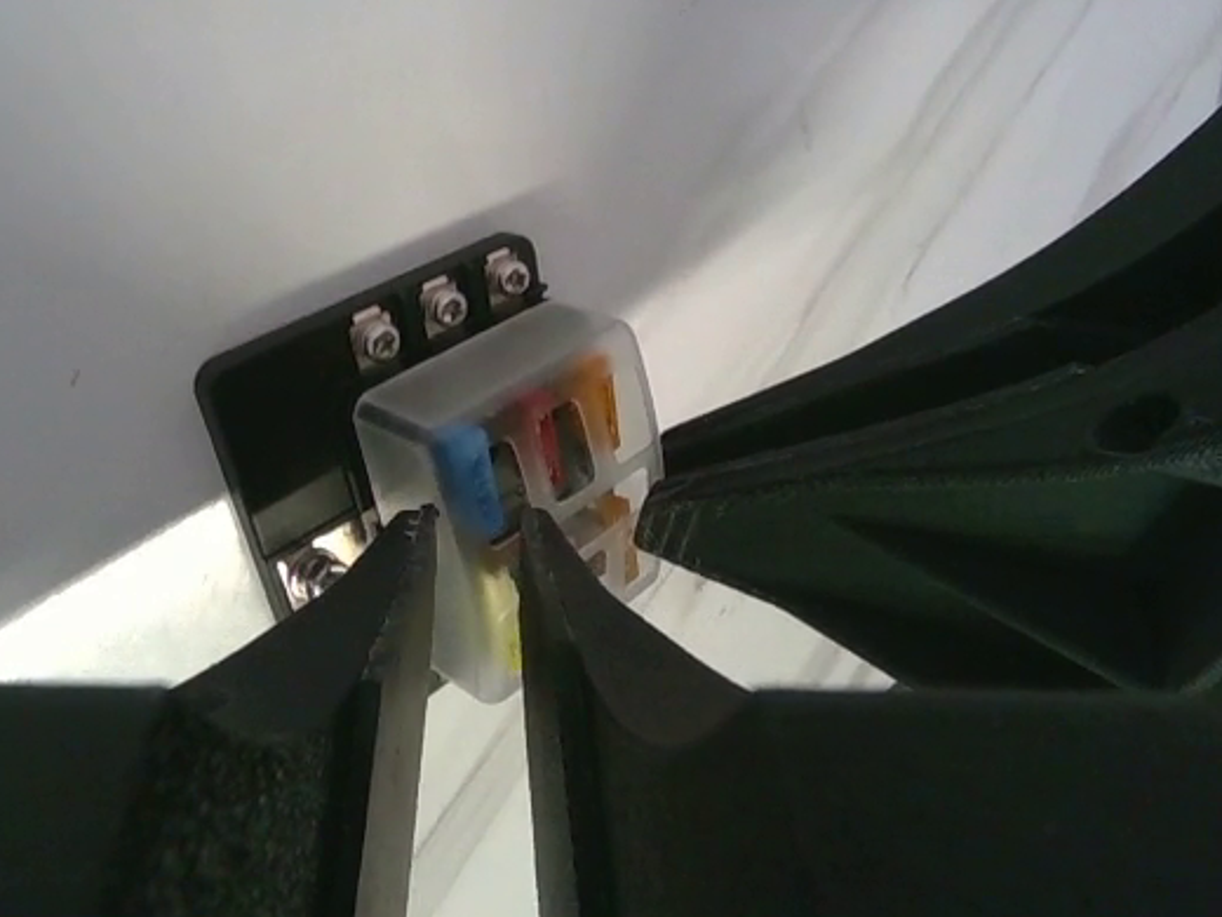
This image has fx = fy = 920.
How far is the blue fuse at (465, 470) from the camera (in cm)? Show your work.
Physical size ≈ 1.8 cm
Edge pixels: (456, 426), (478, 530)
Size in pixels = √((478 - 456)² + (530 - 426)²) = 106 px
Distance from the camera = focal length × physical size / size in pixels = 920 × 1.8 / 106 = 15.6 cm
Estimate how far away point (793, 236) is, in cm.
24.1
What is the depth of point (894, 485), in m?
0.138
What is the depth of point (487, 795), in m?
0.220
